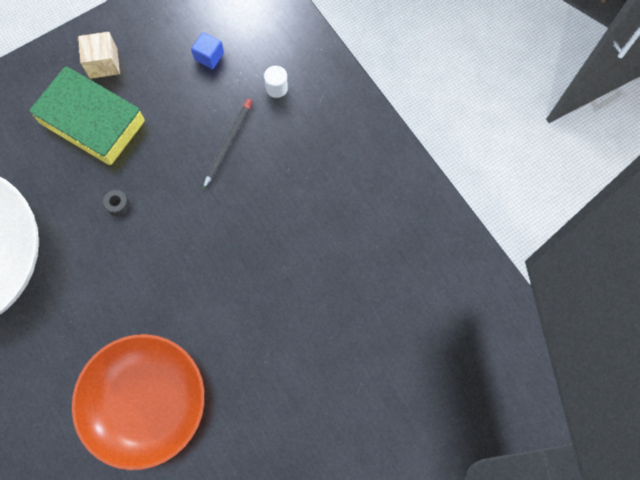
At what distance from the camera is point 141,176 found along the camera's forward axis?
0.839 m

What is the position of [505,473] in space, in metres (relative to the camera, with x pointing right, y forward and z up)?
(0.196, 0.730, -0.247)

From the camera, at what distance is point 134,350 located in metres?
0.760

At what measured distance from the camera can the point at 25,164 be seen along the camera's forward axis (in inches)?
33.21

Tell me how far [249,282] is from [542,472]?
380 millimetres

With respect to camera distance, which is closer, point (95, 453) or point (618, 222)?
point (618, 222)

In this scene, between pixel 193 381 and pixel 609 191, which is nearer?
pixel 609 191

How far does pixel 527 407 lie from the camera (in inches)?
29.92

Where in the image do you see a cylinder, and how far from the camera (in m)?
(276, 81), 0.842 m

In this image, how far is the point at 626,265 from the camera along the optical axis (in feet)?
1.552

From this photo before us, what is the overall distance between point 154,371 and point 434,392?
312 millimetres

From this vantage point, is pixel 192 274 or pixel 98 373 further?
pixel 192 274

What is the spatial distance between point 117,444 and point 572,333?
47.6 cm

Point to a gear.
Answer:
[114, 197]

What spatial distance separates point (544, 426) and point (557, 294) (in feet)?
0.719

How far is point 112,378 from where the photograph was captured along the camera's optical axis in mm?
760

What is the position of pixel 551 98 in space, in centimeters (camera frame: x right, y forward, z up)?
(59.5, 177.3, 36.4)

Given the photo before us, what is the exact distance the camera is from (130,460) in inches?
28.38

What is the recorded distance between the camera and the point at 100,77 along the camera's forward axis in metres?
0.879
